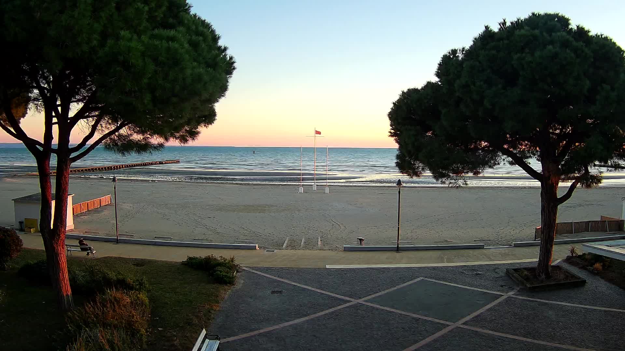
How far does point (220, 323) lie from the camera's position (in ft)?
30.5

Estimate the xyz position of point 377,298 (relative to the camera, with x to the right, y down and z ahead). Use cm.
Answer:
(181, 343, 1112)

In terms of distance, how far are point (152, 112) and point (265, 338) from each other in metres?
5.21

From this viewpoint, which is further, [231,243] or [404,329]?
[231,243]

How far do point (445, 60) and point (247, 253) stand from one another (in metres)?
10.4

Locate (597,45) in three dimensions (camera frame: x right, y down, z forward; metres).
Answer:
(7.05, -3.21, 9.91)

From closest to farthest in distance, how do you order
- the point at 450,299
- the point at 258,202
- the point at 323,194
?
1. the point at 450,299
2. the point at 258,202
3. the point at 323,194

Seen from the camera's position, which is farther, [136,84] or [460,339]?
[460,339]

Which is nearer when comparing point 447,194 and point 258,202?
point 258,202

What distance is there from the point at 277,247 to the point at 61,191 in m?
11.5

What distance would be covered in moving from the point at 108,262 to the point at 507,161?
44.8ft

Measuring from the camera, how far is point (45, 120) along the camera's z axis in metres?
8.08

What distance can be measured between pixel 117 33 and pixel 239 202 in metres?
27.0

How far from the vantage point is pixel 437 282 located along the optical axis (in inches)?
494

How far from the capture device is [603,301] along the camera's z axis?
10883 millimetres

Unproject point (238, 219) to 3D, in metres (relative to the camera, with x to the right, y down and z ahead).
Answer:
(-4.88, 2.89, 26.39)

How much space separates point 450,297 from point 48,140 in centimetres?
1061

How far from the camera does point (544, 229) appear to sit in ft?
41.0

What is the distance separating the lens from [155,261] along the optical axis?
46.0 ft

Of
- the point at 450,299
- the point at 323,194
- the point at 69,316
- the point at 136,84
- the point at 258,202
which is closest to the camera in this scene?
the point at 136,84

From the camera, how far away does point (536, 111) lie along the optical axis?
9703mm

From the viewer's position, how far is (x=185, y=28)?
826cm

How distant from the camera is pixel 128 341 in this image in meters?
7.24
